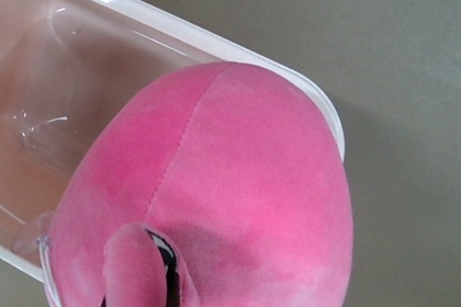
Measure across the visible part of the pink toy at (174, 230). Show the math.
Real size ≈ 13.5 cm
Edge pixels: (51, 270), (345, 177)
Size in the image = √((345 − 51)² + (270 − 177)²) = 308 px
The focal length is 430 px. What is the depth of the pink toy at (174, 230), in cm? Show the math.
Distance from the camera = focal length × real size ÷ size in the image = 430 × 13.5 ÷ 308 = 18.8 cm
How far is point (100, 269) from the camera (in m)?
0.162
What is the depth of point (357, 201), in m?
0.422
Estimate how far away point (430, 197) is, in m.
0.406
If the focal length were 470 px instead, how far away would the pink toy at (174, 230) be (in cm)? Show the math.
Distance from the camera = focal length × real size ÷ size in the image = 470 × 13.5 ÷ 308 = 20.6 cm
